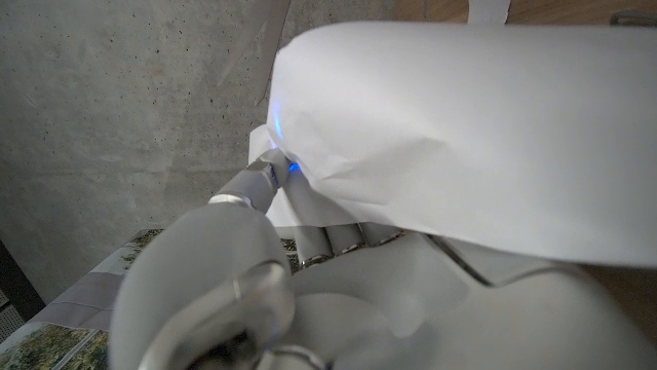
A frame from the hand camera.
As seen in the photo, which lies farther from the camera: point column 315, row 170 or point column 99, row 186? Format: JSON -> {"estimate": "point column 99, row 186"}
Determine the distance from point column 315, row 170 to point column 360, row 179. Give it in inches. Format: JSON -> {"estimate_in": 0.9}
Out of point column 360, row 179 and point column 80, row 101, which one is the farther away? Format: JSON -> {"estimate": "point column 80, row 101"}
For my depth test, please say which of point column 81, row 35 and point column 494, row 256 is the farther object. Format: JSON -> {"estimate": "point column 81, row 35"}
